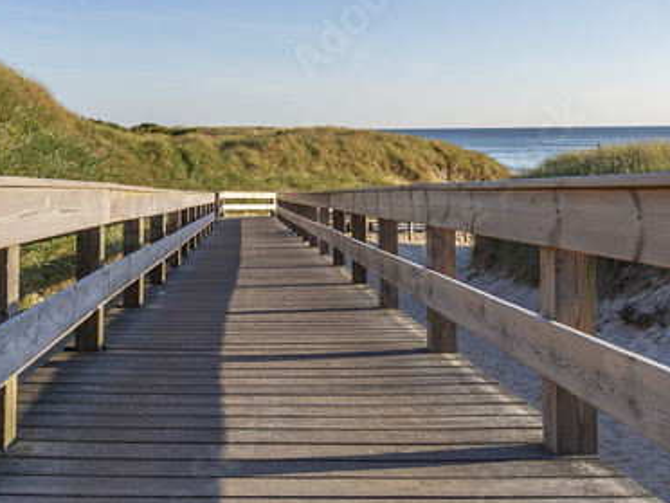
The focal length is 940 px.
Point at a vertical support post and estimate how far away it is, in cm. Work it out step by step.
Location: (573, 314)
Edge pixels: (564, 249), (571, 455)
Size in pixels = √((571 - 564)² + (455 - 249)²) = 206 px
Actual size ≈ 69.0 cm
Depth = focal length × actual size / size in pixels = 940 × 69.0 / 206 = 314.9 cm
